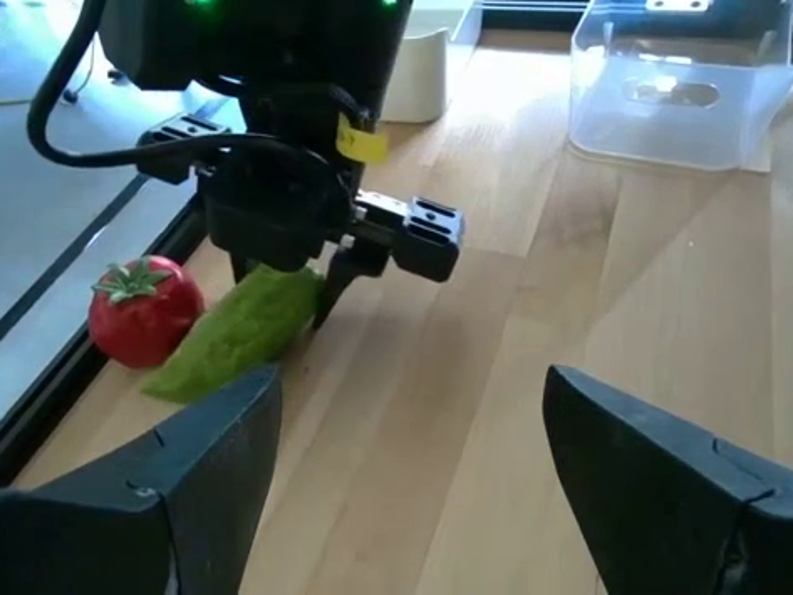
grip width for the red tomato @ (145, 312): 2.3 inches
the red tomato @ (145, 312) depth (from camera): 12.2 inches
